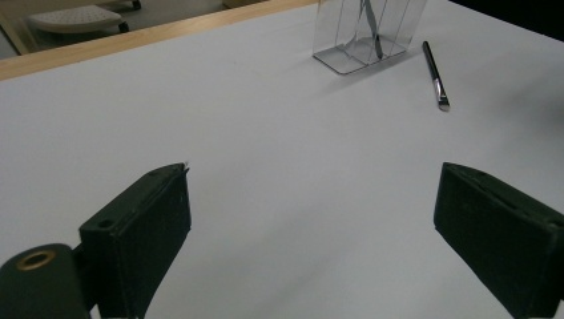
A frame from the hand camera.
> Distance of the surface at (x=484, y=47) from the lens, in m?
0.413 meters, roughly.
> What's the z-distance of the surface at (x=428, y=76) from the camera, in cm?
Roughly 35.0 centimeters.
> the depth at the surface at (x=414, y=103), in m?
It's roughly 0.313 meters from the lens.
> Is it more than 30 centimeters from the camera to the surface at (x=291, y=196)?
No
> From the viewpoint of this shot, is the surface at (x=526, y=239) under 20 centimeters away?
Yes
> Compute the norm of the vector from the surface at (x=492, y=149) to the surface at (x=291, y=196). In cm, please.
It comes to 19.9 centimeters.
